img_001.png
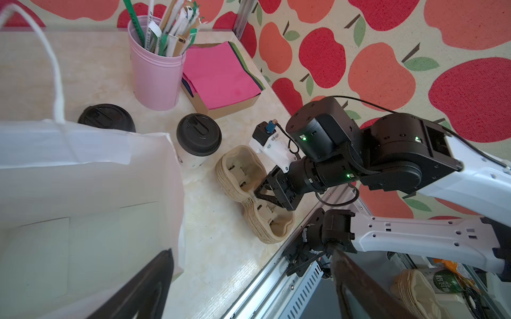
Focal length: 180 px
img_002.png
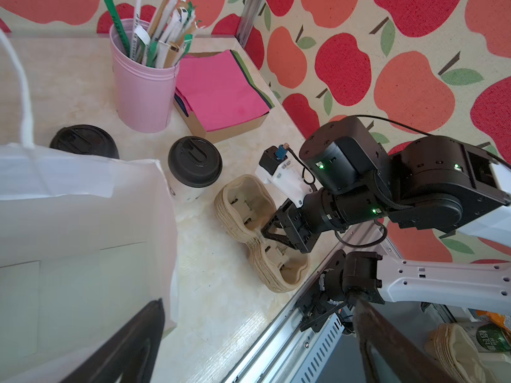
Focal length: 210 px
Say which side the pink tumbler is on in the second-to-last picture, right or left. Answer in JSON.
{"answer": "left"}
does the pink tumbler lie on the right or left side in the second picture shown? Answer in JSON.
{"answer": "left"}
